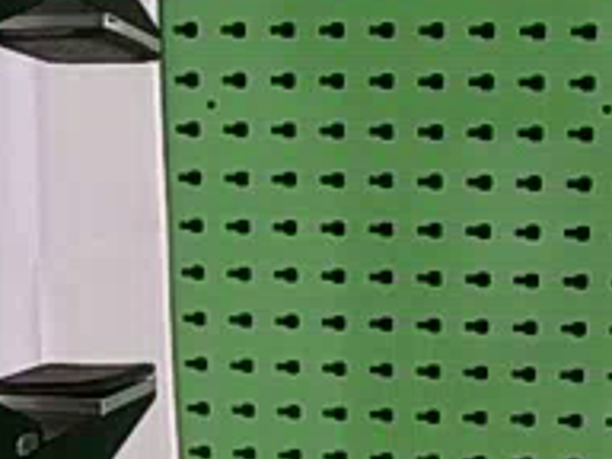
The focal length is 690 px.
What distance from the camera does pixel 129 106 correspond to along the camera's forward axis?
2.210 ft

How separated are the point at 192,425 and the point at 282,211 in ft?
0.830

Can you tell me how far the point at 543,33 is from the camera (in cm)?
63.0

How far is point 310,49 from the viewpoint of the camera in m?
0.689

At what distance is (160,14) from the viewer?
2.328 ft

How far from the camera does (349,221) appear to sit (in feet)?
2.310

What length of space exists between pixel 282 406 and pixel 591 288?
34.4 centimetres

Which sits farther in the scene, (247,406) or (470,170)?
(247,406)

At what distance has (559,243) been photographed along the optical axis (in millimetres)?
635

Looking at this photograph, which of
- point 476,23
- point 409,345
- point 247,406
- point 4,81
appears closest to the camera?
point 4,81

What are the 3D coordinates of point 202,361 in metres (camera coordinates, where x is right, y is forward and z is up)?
(-0.104, 0.768, -0.139)

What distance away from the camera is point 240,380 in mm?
760

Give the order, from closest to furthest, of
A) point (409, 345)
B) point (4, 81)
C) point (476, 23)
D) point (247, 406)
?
point (4, 81) < point (476, 23) < point (409, 345) < point (247, 406)

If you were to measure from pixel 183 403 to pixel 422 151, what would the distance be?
0.372 meters

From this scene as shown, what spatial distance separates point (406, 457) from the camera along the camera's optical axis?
0.715 meters

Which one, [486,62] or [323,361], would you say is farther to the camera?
[323,361]

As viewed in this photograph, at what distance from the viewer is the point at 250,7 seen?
704 millimetres

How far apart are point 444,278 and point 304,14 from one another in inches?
11.55

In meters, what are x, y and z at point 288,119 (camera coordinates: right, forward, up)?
(-0.014, 0.709, 0.111)

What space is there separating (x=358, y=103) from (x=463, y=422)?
1.117 ft

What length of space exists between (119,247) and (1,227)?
159 mm

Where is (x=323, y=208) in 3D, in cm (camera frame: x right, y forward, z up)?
(2.1, 71.2, 2.1)

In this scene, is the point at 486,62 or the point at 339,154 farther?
the point at 339,154
